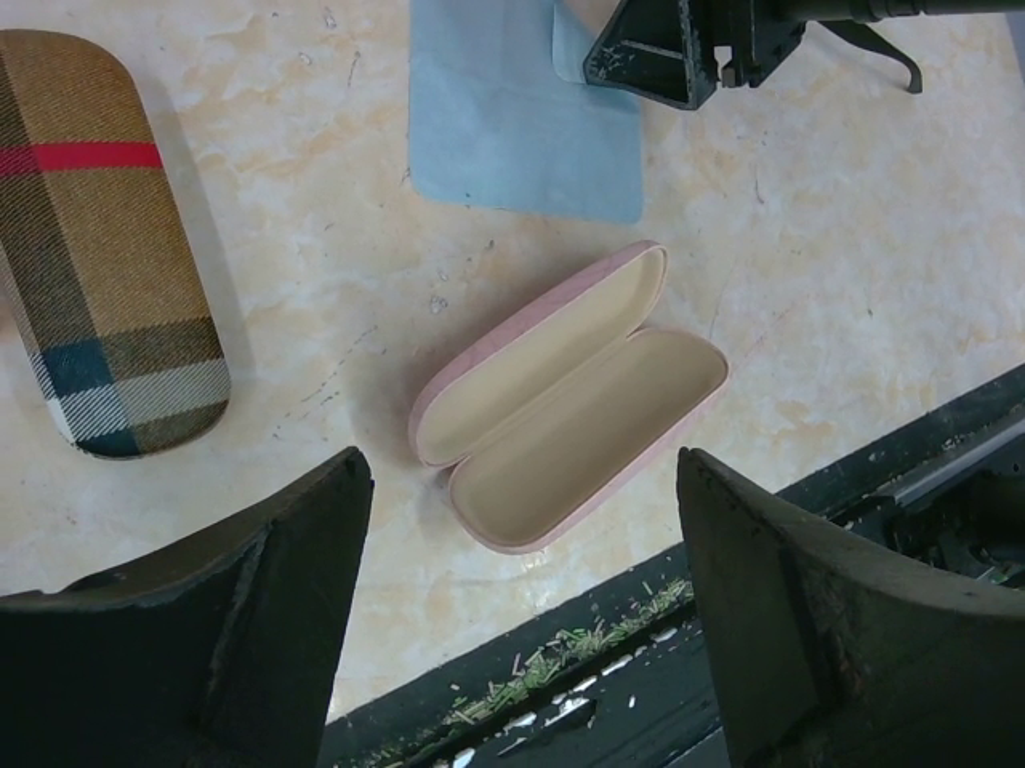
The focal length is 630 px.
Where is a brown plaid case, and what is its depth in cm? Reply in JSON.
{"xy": [98, 268], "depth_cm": 21.7}
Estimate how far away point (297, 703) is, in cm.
10.1
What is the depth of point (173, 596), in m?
0.068
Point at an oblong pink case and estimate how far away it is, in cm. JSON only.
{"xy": [561, 404], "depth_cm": 32.8}
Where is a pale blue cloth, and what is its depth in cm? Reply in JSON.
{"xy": [510, 136], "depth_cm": 33.3}
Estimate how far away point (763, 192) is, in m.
0.406
